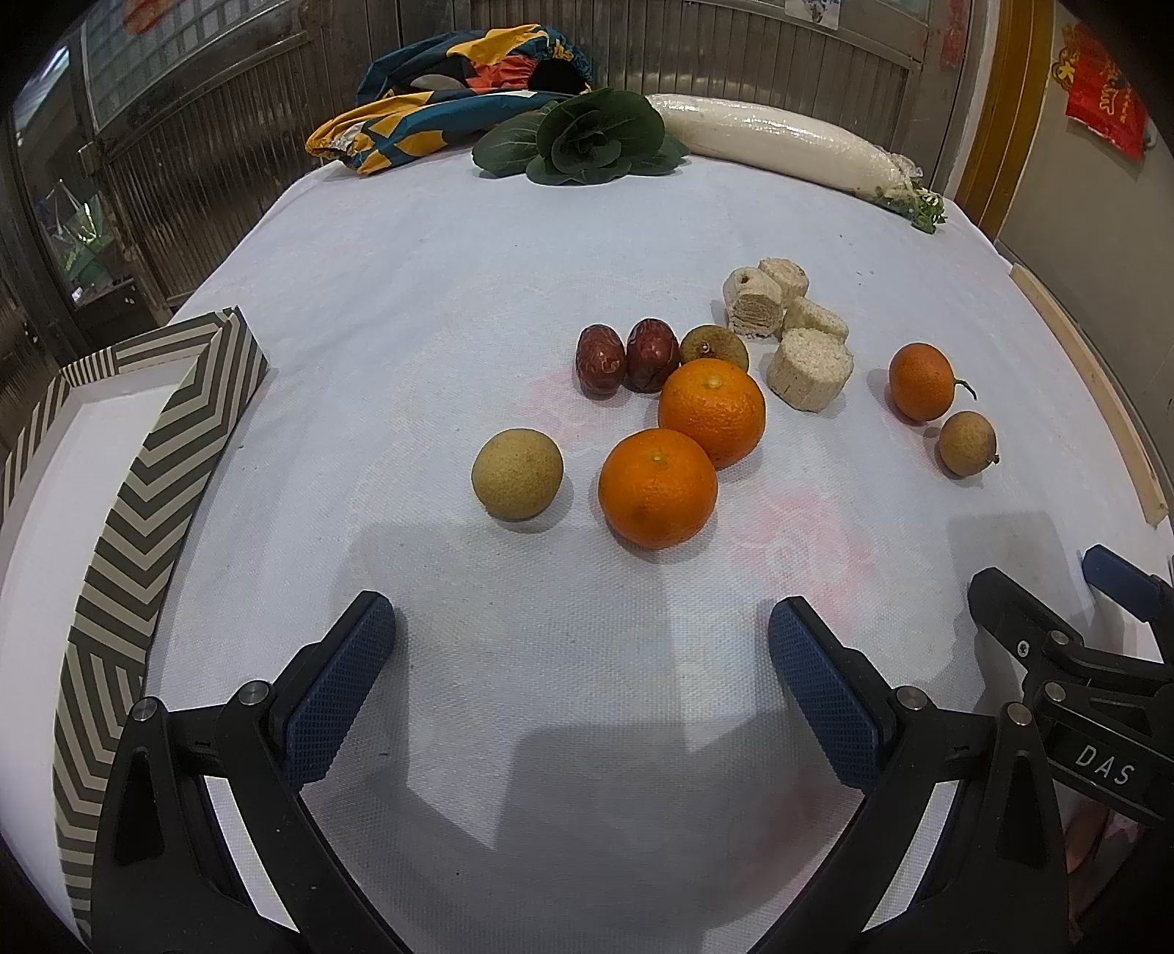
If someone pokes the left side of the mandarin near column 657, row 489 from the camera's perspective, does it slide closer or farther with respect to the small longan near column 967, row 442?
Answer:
closer
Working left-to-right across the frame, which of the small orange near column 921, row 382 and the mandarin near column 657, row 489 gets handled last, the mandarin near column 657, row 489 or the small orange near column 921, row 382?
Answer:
the small orange
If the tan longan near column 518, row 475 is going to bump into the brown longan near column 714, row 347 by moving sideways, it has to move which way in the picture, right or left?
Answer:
right
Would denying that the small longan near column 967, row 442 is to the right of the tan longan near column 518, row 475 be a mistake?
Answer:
yes
